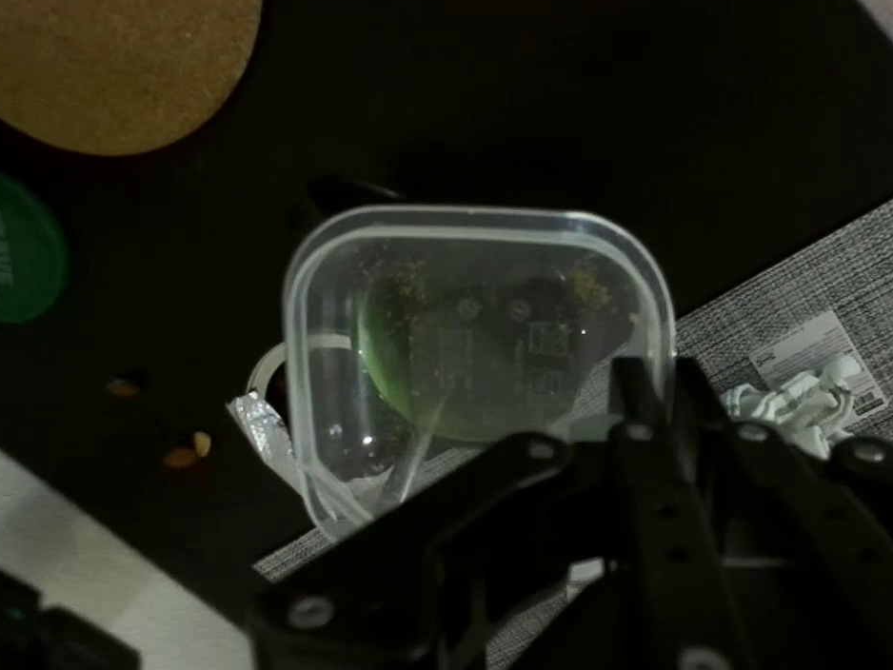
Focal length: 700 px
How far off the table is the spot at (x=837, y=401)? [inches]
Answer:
The spot at (x=837, y=401) is 0.6 inches above the table.
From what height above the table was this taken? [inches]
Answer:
The lens's height over the table is 13.0 inches.
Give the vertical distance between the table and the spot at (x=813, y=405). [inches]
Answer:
Measured up from the table, the spot at (x=813, y=405) is at 0.7 inches.
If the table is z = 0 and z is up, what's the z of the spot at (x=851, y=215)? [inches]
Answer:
Relative to the table, the height of the spot at (x=851, y=215) is 0.0 inches.
